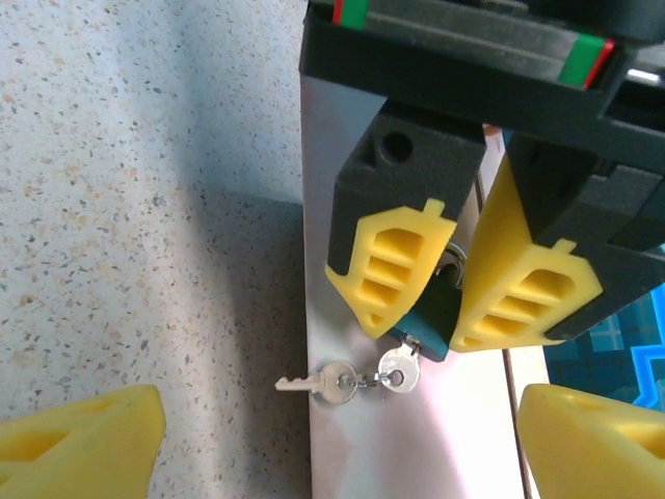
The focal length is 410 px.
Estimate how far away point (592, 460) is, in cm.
6.7
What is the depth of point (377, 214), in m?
0.085
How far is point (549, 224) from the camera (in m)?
0.074
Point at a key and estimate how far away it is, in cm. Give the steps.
Position in the image: (398, 364)
Edge pixels: (397, 348), (401, 392)
Span in the image = √((401 - 397)² + (392 - 348)²) = 44 px
True span ≈ 1.3 cm
Depth = focal length · true span / span in the image = 410 · 1.3 / 44 = 12.1 cm
